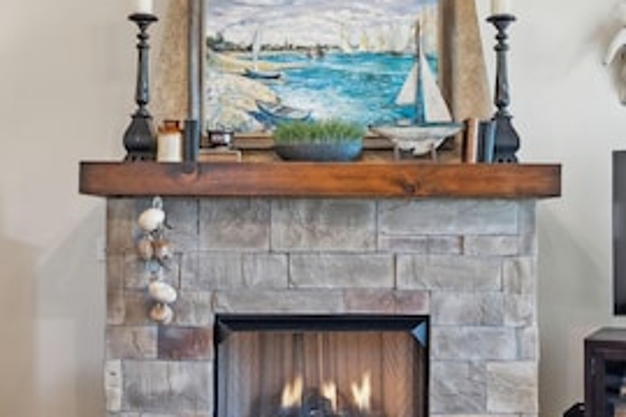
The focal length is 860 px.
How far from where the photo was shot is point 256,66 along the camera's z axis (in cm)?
390

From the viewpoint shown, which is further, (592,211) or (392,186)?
(592,211)

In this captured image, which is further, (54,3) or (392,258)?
(54,3)

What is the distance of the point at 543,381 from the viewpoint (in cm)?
411

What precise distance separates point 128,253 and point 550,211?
6.58ft

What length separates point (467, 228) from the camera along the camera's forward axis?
11.6 ft

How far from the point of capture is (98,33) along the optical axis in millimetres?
4185

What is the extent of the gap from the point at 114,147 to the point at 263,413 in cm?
147

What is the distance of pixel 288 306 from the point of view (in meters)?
3.52

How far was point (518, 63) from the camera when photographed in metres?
4.16

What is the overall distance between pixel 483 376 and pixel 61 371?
2.02 meters

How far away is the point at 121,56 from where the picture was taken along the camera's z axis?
416cm

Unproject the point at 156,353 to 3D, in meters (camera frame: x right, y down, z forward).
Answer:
(-0.64, 0.59, 3.53)

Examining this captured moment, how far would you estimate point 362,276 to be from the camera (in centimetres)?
352

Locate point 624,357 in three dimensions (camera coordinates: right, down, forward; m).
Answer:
(1.30, 0.63, 3.56)

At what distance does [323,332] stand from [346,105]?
103 cm

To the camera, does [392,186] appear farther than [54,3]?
No

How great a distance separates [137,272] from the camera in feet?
11.6

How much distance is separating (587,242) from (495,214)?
0.85 metres

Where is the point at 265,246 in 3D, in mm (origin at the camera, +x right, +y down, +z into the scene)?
(-193, 158, 3533)

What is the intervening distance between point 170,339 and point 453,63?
171 cm
